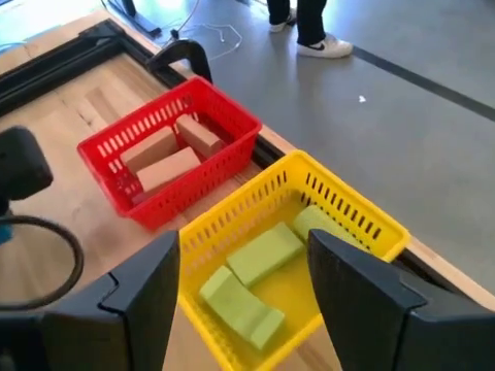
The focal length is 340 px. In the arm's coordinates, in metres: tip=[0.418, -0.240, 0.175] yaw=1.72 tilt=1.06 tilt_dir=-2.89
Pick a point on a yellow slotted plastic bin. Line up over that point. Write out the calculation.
Yellow slotted plastic bin: pixel (295, 184)
Where the gripper would land: (266, 352)
Error right in the picture ≈ 0.039 m
Error up in the picture ≈ 0.141 m
Picture right, in the arm's axes = (cos(yaw), sin(yaw)) = (cos(1.72), sin(1.72)) = (-0.149, 0.989)
Picture up, in the arm's axes = (-sin(yaw), cos(yaw)) = (-0.989, -0.149)
Move = error right · picture right + error up · picture up = 0.039 · (-0.149, 0.989) + 0.141 · (-0.989, -0.149) = (-0.145, 0.018) m
Goal = tip + move = (0.418, -0.240) + (-0.145, 0.018) = (0.273, -0.222) m
Length of the move = √((-0.145)² + 0.018²) = 0.146 m
Lined up before the move (within 0.02 m)? 0.146 ≥ 0.02, so no
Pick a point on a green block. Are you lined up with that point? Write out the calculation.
Green block: pixel (276, 245)
Where the gripper would land: (266, 352)
Error right in the picture ≈ 0.017 m
Error up in the picture ≈ 0.085 m
Picture right, in the arm's axes = (cos(yaw), sin(yaw)) = (cos(1.72), sin(1.72)) = (-0.149, 0.989)
Picture up, in the arm's axes = (-sin(yaw), cos(yaw)) = (-0.989, -0.149)
Move = error right · picture right + error up · picture up = 0.017 · (-0.149, 0.989) + 0.085 · (-0.989, -0.149) = (-0.087, 0.004) m
Goal = tip + move = (0.418, -0.240) + (-0.087, 0.004) = (0.331, -0.236) m
Length of the move = √((-0.087)² + 0.004²) = 0.087 m
Lined up (within 0.02 m)? 0.087 ≥ 0.02, so no
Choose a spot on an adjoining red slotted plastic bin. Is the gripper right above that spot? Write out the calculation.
Adjoining red slotted plastic bin: pixel (196, 99)
Where the gripper would land: (266, 352)
Error right in the picture ≈ -0.053 m
Error up in the picture ≈ 0.264 m
Picture right, in the arm's axes = (cos(yaw), sin(yaw)) = (cos(1.72), sin(1.72)) = (-0.149, 0.989)
Picture up, in the arm's axes = (-sin(yaw), cos(yaw)) = (-0.989, -0.149)
Move = error right · picture right + error up · picture up = -0.053 · (-0.149, 0.989) + 0.264 · (-0.989, -0.149) = (-0.253, -0.092) m
Goal = tip + move = (0.418, -0.240) + (-0.253, -0.092) = (0.165, -0.332) m
Length of the move = √((-0.253)² + (-0.092)²) = 0.269 m
Lined up (within 0.02 m)? 0.269 ≥ 0.02, so no
